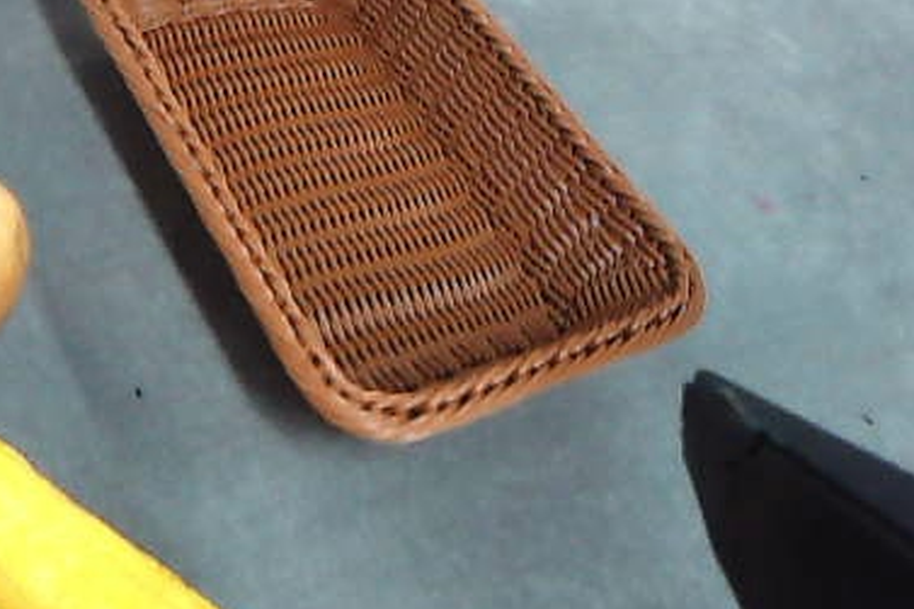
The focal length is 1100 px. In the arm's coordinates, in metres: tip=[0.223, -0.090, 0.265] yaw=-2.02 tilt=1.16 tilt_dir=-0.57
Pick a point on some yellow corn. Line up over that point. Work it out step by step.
Yellow corn: pixel (86, 583)
Spot straight below the gripper: below the image
Offset right in the image ≈ -0.014 m
Offset up in the image ≈ 0.077 m
Image right, in the arm's axes = (cos(yaw), sin(yaw)) = (cos(-2.02), sin(-2.02)) = (-0.434, -0.901)
Image up, in the arm's axes = (-sin(yaw), cos(yaw)) = (0.901, -0.434)
Move = offset right × image right + offset up × image up = -0.014 × (-0.434, -0.901) + 0.077 × (0.901, -0.434) = (0.075, -0.021) m
New position = tip + move = (0.223, -0.090) + (0.075, -0.021) = (0.298, -0.111) m
Length of the move = √(0.075² + (-0.021)²) = 0.078 m
Lined up to begin with (within 0.02 m)? 0.078 ≥ 0.02, so no
